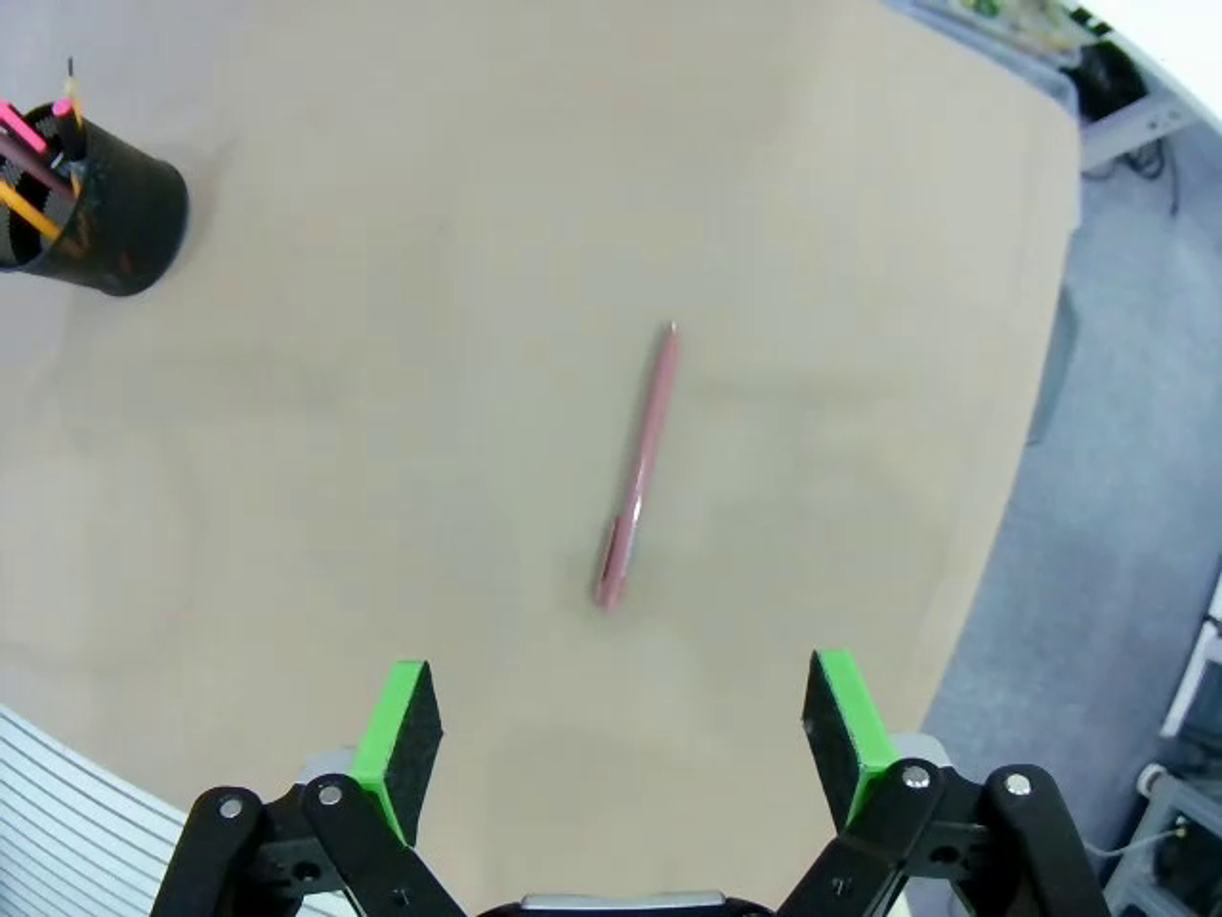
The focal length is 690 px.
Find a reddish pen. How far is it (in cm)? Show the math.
Pixel: (625, 524)
Edges: (605, 606), (675, 324)
Span in the image = √((675 − 605)² + (606 − 324)²) = 291 px
Real span ≈ 14.2 cm
Depth = focal length × real span ÷ span in the image = 690 × 14.2 ÷ 291 = 33.7 cm
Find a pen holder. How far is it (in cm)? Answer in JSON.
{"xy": [117, 243], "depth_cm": 26.6}
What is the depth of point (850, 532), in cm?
34.4
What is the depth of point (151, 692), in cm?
33.7
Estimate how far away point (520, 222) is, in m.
0.323
